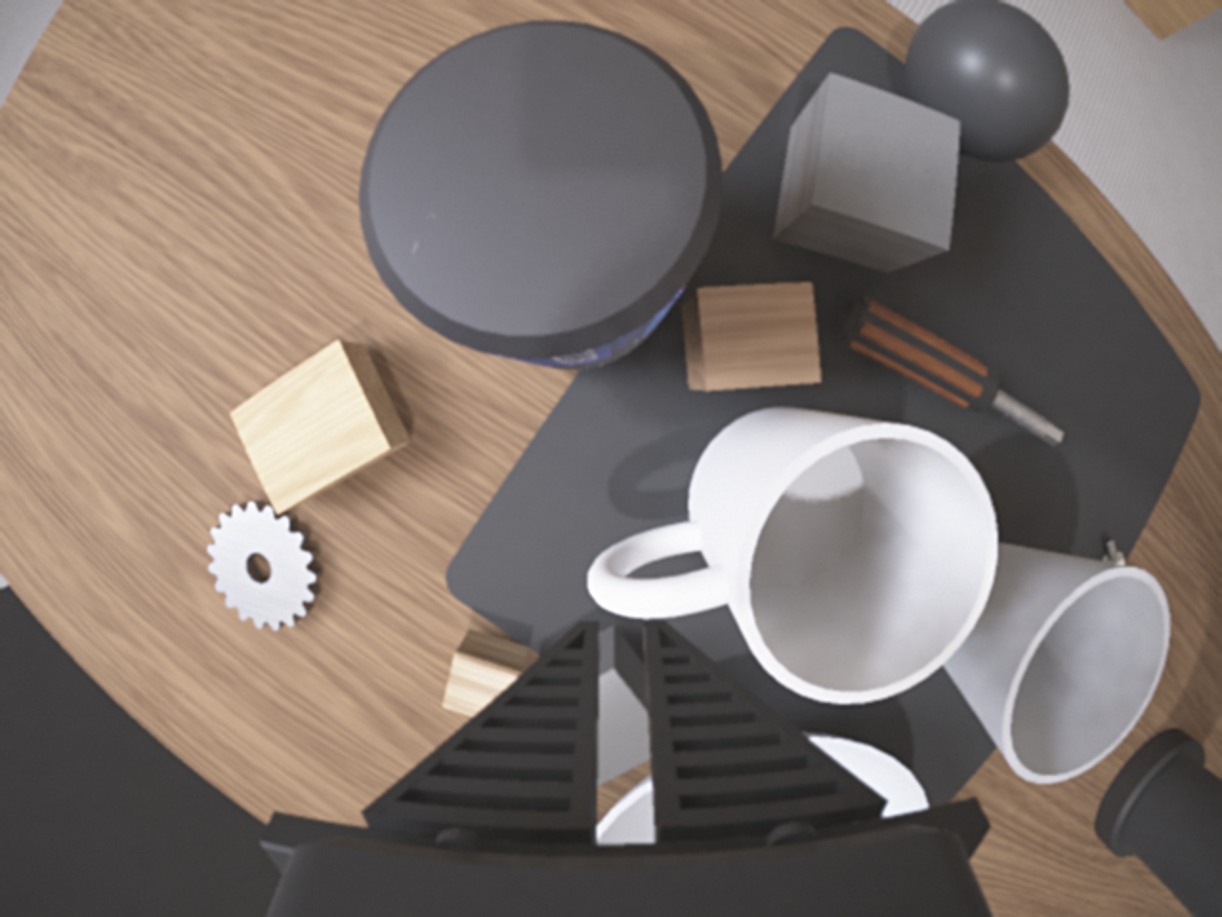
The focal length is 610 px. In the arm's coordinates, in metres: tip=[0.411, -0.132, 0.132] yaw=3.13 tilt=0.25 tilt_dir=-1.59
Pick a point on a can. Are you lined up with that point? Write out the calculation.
Can: pixel (541, 191)
Spot straight below the gripper: (618, 500)
Error right in the image ≈ -0.013 m
Error up in the image ≈ 0.080 m
Image right, in the arm's axes = (cos(yaw), sin(yaw)) = (cos(3.13), sin(3.13)) = (-1.000, 0.012)
Image up, in the arm's axes = (-sin(yaw), cos(yaw)) = (-0.012, -1.000)
Move = error right × image right + error up × image up = -0.013 × (-1.000, 0.012) + 0.080 × (-0.012, -1.000) = (0.012, -0.080) m
Target = tip + move = (0.411, -0.132) + (0.012, -0.080) = (0.423, -0.212) m
Distance to move = √(0.012² + (-0.080)²) = 0.081 m
Lined up (within 0.02 m)? 0.081 ≥ 0.02, so no
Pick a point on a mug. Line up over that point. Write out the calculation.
Mug: pixel (825, 553)
Spot straight below the gripper: (618, 500)
Error right in the image ≈ 0.079 m
Error up in the image ≈ -0.023 m
Image right, in the arm's axes = (cos(yaw), sin(yaw)) = (cos(3.13), sin(3.13)) = (-1.000, 0.012)
Image up, in the arm's axes = (-sin(yaw), cos(yaw)) = (-0.012, -1.000)
Move = error right × image right + error up × image up = 0.079 × (-1.000, 0.012) + (-0.023) × (-0.012, -1.000) = (-0.079, 0.024) m
Target = tip + move = (0.411, -0.132) + (-0.079, 0.024) = (0.332, -0.108) m
Distance to move = √((-0.079)² + 0.024²) = 0.083 m
Lined up before moving (within 0.02 m)? 0.083 ≥ 0.02, so no
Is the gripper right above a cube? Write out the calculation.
Cube: pixel (482, 671)
Spot straight below the gripper: (618, 500)
Error right in the image ≈ -0.050 m
Error up in the image ≈ -0.058 m
Image right, in the arm's axes = (cos(yaw), sin(yaw)) = (cos(3.13), sin(3.13)) = (-1.000, 0.012)
Image up, in the arm's axes = (-sin(yaw), cos(yaw)) = (-0.012, -1.000)
Move = error right × image right + error up × image up = -0.050 × (-1.000, 0.012) + (-0.058) × (-0.012, -1.000) = (0.051, 0.057) m
Target = tip + move = (0.411, -0.132) + (0.051, 0.057) = (0.462, -0.075) m
Distance to move = √(0.051² + 0.057²) = 0.076 m
Lined up (within 0.02 m)? 0.076 ≥ 0.02, so no
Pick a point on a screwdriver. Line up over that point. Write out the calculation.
Screwdriver: pixel (934, 363)
Spot straight below the gripper: (618, 500)
Error right in the image ≈ 0.116 m
Error up in the image ≈ 0.049 m
Image right, in the arm's axes = (cos(yaw), sin(yaw)) = (cos(3.13), sin(3.13)) = (-1.000, 0.012)
Image up, in the arm's axes = (-sin(yaw), cos(yaw)) = (-0.012, -1.000)
Move = error right × image right + error up × image up = 0.116 × (-1.000, 0.012) + 0.049 × (-0.012, -1.000) = (-0.117, -0.048) m
Target = tip + move = (0.411, -0.132) + (-0.117, -0.048) = (0.294, -0.180) m
Distance to move = √((-0.117)² + (-0.048)²) = 0.126 m
Lined up before moving (within 0.02 m)? 0.126 ≥ 0.02, so no
